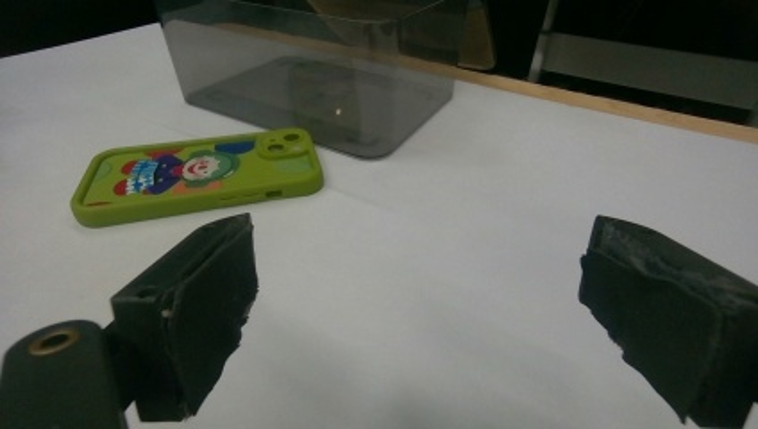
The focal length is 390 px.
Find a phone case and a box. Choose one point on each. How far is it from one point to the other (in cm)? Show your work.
Phone case: pixel (154, 181), depth ≈ 24.9 cm
Box: pixel (317, 67), depth ≈ 26.8 cm
Difference across the image ≈ 13.0 cm
Depth difference = 26.8 − 24.9 = 1.9 cm
Total distance = √(difference across the image² + depth difference²) = √(13.0² + 1.9²) = 13.1 cm
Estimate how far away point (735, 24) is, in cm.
130.8
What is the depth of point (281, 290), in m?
0.197
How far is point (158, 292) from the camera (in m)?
0.061
